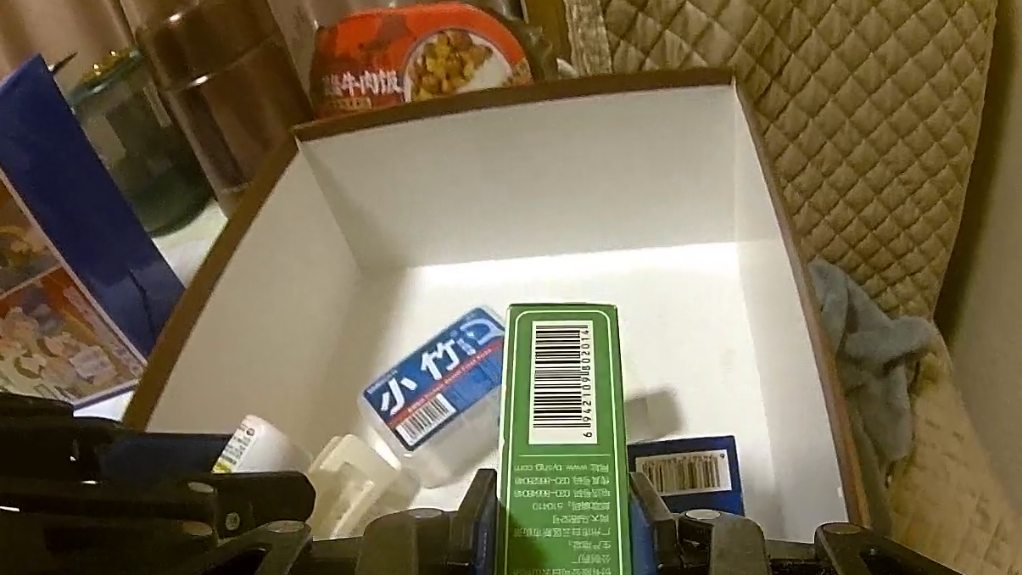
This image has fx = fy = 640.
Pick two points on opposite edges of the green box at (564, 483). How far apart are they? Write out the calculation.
Physical size ≈ 2.6 cm
Edge pixels: (500, 485), (628, 482)
Size in the image = √((628 - 500)² + (485 - 482)²) = 128 px
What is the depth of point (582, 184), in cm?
34.2
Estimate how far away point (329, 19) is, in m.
1.196
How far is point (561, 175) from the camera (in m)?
0.339
